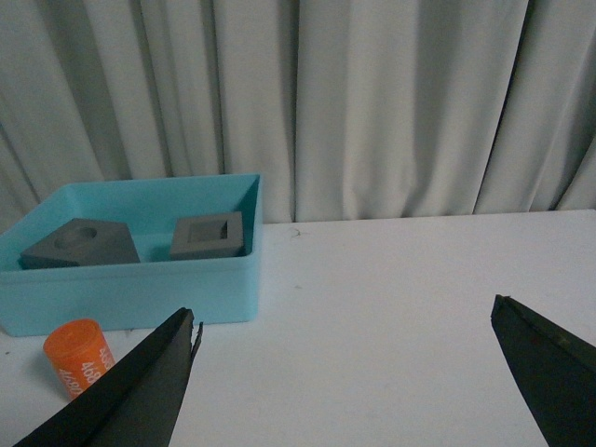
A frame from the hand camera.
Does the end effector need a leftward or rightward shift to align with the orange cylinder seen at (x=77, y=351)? Easy: left.
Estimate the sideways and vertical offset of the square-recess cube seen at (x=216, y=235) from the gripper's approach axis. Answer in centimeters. Go 11.8 cm left and 18.5 cm down.
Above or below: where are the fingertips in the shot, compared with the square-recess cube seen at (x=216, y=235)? The fingertips appear below the square-recess cube seen at (x=216, y=235) in the shot.
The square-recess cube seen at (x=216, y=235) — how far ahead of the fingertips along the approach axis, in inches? 13.6 in ahead.
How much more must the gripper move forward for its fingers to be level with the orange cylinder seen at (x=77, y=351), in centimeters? Around 14.9 cm to go.
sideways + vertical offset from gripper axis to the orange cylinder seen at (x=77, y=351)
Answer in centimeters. Go 20.3 cm left and 18.7 cm down.
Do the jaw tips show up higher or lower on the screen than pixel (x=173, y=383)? In the picture, the jaw tips appear higher than pixel (x=173, y=383).
